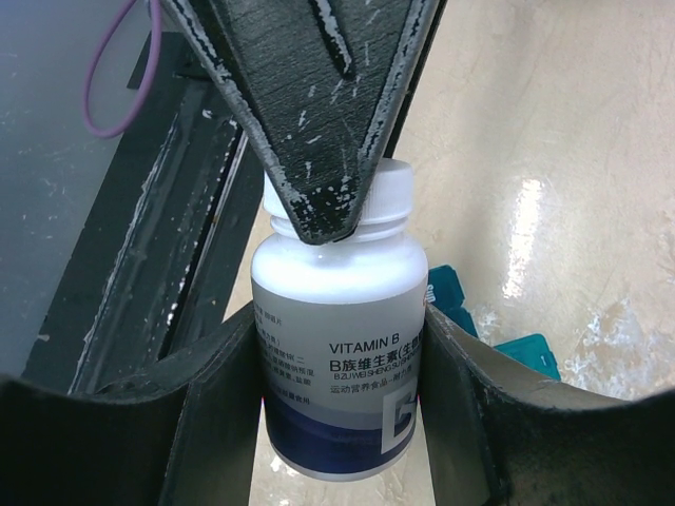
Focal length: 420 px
Find the distance between the point at <624, 69> and the camera. Roughly is fine.
Answer: 30 cm.
More than 20 cm between the camera and the point at <365, 393>?
Answer: No.
Given the point at <25, 489> and the point at <401, 148>, return the one closer to the camera.
Answer: The point at <25, 489>.
Determine whether the point at <287, 420> or the point at <303, 90> is closer to the camera.
Answer: The point at <303, 90>.
